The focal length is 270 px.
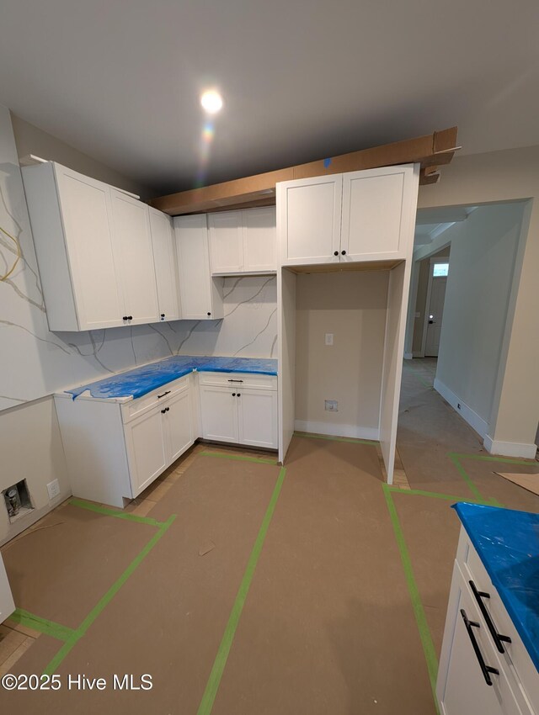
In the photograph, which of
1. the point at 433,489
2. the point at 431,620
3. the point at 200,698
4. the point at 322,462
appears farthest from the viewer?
the point at 322,462

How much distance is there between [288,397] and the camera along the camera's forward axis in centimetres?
268

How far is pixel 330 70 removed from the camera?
1486 mm

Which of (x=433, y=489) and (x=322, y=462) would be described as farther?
(x=322, y=462)

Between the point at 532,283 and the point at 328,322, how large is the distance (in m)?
1.84

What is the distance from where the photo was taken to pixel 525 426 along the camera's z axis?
265cm

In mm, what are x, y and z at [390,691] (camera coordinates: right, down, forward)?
(496, 1374, 1103)

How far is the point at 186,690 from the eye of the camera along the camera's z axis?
1115 mm

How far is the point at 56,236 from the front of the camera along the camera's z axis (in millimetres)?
1796

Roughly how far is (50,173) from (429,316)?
790 centimetres

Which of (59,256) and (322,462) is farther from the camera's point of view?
(322,462)

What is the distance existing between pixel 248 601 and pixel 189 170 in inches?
132

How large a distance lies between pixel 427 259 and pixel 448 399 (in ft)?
14.4

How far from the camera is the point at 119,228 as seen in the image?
216cm

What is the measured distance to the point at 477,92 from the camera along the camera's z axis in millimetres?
1666

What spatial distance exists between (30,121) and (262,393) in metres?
2.59

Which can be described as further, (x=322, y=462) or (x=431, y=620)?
(x=322, y=462)

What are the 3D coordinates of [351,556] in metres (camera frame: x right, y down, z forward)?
(0.51, 1.25, 1.68)

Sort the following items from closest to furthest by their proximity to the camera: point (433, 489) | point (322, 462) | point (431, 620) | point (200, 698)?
point (200, 698)
point (431, 620)
point (433, 489)
point (322, 462)

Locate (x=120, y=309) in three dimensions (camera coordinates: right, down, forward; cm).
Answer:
(-122, -39, 219)

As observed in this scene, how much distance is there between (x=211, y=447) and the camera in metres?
2.92

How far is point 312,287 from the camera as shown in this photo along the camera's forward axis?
2875mm

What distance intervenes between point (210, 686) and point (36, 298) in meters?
2.39
